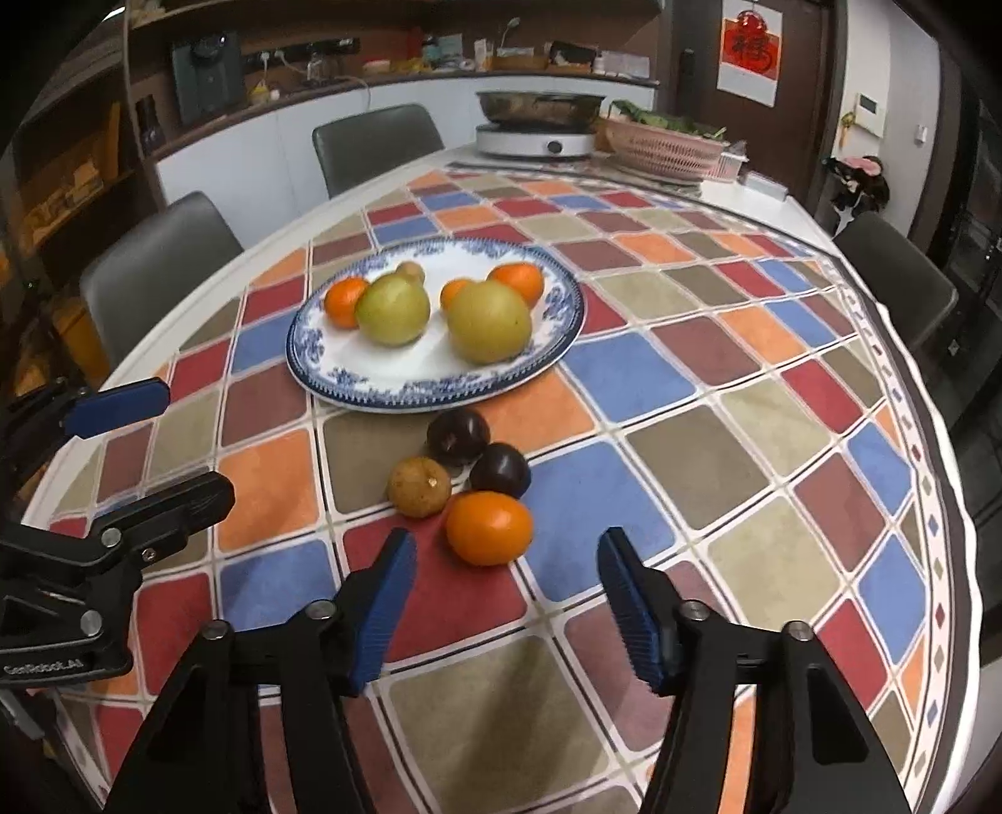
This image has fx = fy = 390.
For which would a laser rangefinder at the camera measure a longer light flight time: the small orange fruit at (346, 292) or the small brown fruit at (419, 487)?
The small orange fruit
In a right-to-left scan of the image, is the small orange fruit at (346, 292) met before or after the midpoint?
After
With depth measured from the camera, does `depth(the small brown fruit at (419, 487)) > depth(the small orange fruit at (346, 292))` hold?
No
